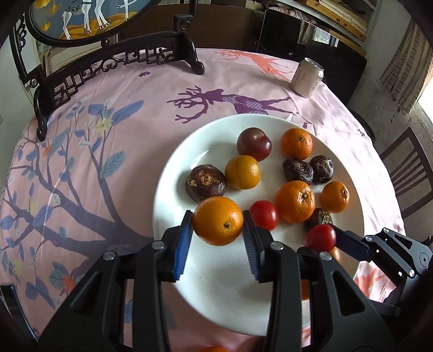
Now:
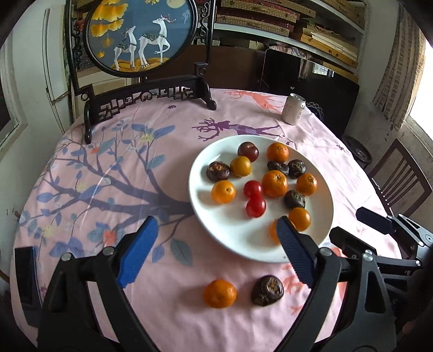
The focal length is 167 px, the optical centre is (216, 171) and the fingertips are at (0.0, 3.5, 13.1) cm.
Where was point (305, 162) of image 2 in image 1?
[332, 159]
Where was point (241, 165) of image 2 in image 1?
[245, 172]
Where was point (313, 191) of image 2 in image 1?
[343, 208]
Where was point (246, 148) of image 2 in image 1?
[253, 139]
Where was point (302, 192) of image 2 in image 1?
[330, 210]
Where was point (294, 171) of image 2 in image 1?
[319, 175]
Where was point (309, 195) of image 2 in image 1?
[336, 213]
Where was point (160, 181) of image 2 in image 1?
[117, 199]
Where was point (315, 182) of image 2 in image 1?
[348, 197]
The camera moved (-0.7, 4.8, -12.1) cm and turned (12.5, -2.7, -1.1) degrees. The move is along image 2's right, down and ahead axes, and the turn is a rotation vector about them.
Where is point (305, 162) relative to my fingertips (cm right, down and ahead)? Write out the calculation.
Same point in image 1: (332, 159)
Lens distortion: too large to triangulate
Depth by eye ≈ 31.4 cm
Right of the camera ≈ 18.7 cm
Down from the camera ≈ -2.0 cm
Offset = (right, down, depth) − fingertips = (18.7, -2.0, 31.4) − (0.0, 3.5, 13.1) = (18.7, -5.5, 18.3) cm
Between the fingers? no
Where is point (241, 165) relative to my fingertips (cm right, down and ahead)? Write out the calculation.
Same point in image 1: (245, 172)
Lens distortion: small
Without the rotation = (245, 172) rotated by (-12.5, 2.7, 1.1) degrees = (254, 210)
Disparity in y = 210 − 165 = 45 px
Pixels from centre = 210 − 171 = 39 px
Depth = (focal length × move down − pixels from centre × move ahead) ÷ disparity = (167 × 4.8 − 39 × (-12.1)) ÷ 45 = (801.6 − (-471.9)) ÷ 45 = 1273.5 ÷ 45 = 28.3 cm
Right of the camera = (x − centre x) × depth ÷ focal length = (241 − 216) × 28.3 ÷ 167 = 4.2 cm
Down from the camera = (y − centre y) × depth ÷ focal length = (165 − 171) × 28.3 ÷ 167 = -1.0 cm
Offset = (right, down, depth) − fingertips = (4.2, -1.0, 28.3) − (0.0, 3.5, 13.1) = (4.2, -4.5, 15.2) cm
Between the fingers? no
